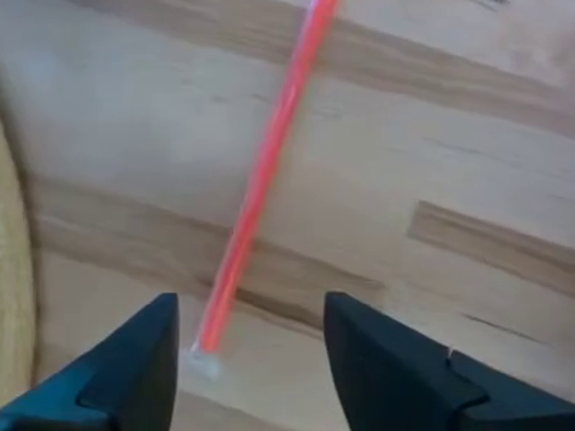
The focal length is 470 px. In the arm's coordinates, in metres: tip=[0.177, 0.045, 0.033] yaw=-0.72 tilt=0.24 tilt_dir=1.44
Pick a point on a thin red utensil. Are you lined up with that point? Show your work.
Thin red utensil: pixel (212, 332)
Where the gripper would land: (269, 271)
Gap right in the picture ≈ -0.019 m
Gap up in the picture ≈ -0.022 m
Picture right, in the arm's axes = (cos(yaw), sin(yaw)) = (cos(-0.72), sin(-0.72)) = (0.752, -0.659)
Picture up, in the arm's axes = (-sin(yaw), cos(yaw)) = (0.659, 0.752)
Move = gap right × picture right + gap up × picture up = -0.019 × (0.752, -0.659) + (-0.022) × (0.659, 0.752) = (-0.029, -0.004) m
New position = tip + move = (0.177, 0.045) + (-0.029, -0.004) = (0.148, 0.041) m
Distance to move = √((-0.029)² + (-0.004)²) = 0.029 m
Lined up (within 0.02 m)? 0.029 ≥ 0.02, so no
